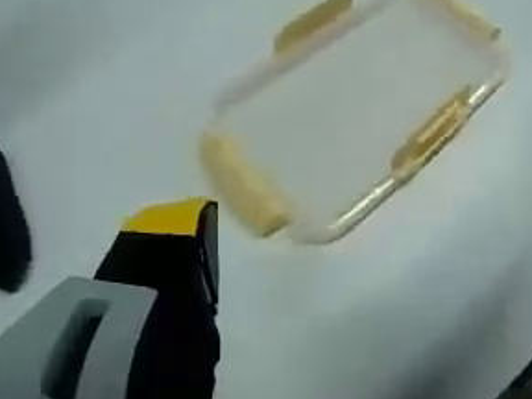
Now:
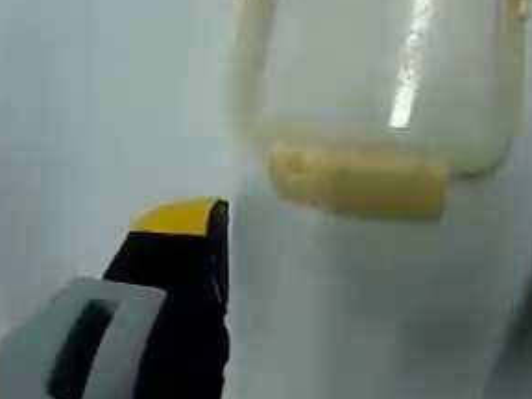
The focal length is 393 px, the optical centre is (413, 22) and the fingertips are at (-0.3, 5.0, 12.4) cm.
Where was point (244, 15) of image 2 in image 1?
[255, 69]
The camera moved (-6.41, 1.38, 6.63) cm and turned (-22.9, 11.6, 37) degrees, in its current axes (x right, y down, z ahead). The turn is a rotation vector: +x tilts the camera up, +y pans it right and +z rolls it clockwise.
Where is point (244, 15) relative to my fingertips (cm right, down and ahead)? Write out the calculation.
In image 1: (255, 69)
Lens distortion: significant, but it mostly cancels in the depth
Corrected for the turn = (255, 69) rotated by (22.9, -11.6, -37) degrees = (179, 38)
Shift in x = 179 - 244 = -65 px
Pixels from centre = 179 - 413 = -234 px
Depth = (focal length * move right - pixels from centre * move ahead) / shift = (393 * (-6.41) - (-234) * 6.63) / (-65) = (-2519.13 - (-1551.42)) / (-65) = -967.71 / (-65) = 14.9 cm
Right of the camera ≈ -6.9 cm
Down from the camera ≈ -0.3 cm
Offset = (right, down, depth) - fingertips = (-6.9, -0.3, 14.9) - (-0.3, 5.0, 12.4) = (-6.6, -5.3, 2.5) cm
Between the fingers? no
